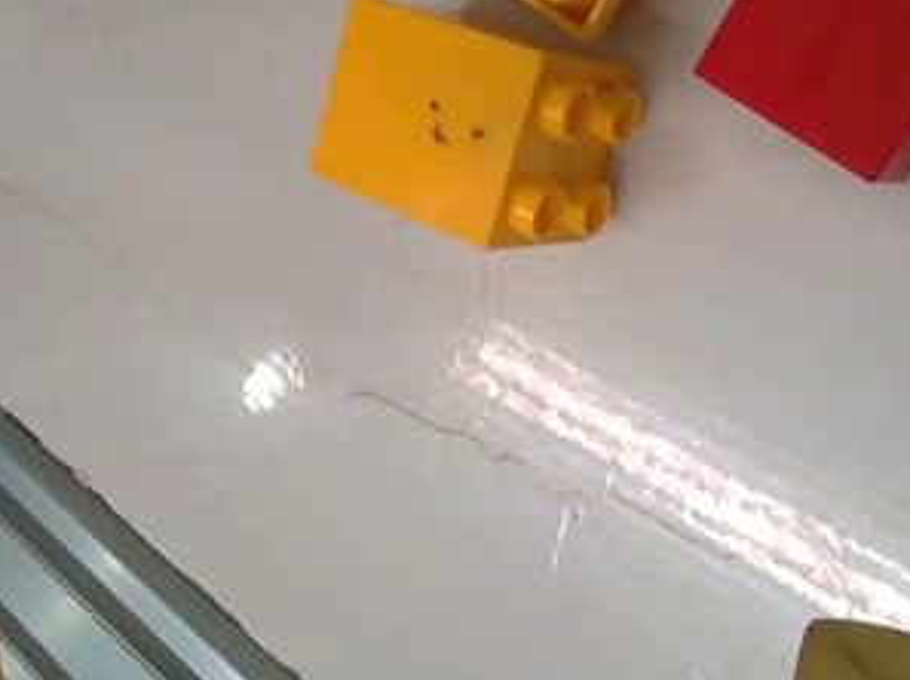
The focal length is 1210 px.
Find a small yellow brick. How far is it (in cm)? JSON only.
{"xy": [464, 124], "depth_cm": 18.6}
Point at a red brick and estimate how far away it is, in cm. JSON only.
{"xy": [877, 1], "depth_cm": 16.3}
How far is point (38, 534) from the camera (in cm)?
31.0
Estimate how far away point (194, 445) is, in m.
0.272
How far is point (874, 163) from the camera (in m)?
0.164
